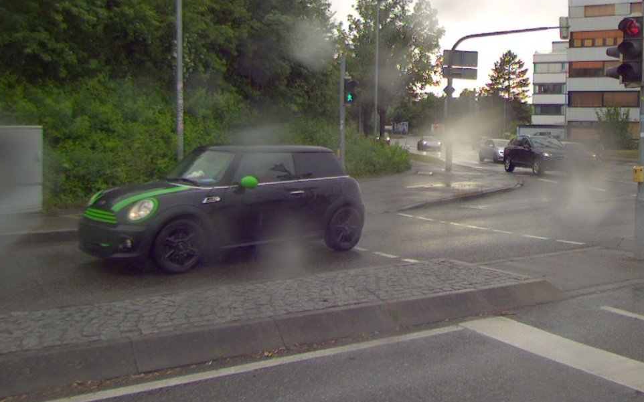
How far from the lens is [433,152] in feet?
122

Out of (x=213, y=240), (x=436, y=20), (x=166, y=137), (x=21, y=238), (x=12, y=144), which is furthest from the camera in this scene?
(x=436, y=20)

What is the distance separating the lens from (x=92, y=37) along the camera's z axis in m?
17.2

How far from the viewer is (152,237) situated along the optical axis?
822cm

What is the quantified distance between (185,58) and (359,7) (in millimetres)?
32629

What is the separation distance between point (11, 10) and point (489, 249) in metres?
11.4

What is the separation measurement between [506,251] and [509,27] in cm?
2235

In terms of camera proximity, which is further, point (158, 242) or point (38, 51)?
point (38, 51)

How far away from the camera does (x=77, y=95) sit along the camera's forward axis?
15.3 metres

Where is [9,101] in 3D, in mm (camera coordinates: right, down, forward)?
(-6642, -2095, 14857)

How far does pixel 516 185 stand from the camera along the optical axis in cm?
1950

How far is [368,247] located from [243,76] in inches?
598

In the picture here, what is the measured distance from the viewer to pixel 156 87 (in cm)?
1923

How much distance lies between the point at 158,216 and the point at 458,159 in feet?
90.1

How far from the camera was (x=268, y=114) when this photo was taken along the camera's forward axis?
849 inches

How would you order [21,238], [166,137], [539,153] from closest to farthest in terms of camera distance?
[21,238] → [166,137] → [539,153]

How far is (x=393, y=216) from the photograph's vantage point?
40.4 ft

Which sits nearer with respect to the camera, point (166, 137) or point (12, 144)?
point (12, 144)

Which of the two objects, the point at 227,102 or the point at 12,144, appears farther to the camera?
the point at 227,102

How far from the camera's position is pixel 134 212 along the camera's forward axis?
8144mm

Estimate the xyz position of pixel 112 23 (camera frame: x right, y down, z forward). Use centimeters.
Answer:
(-542, -448, 1756)

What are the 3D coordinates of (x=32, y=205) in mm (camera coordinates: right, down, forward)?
(-5033, 45, 12291)

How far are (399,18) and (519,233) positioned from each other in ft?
124
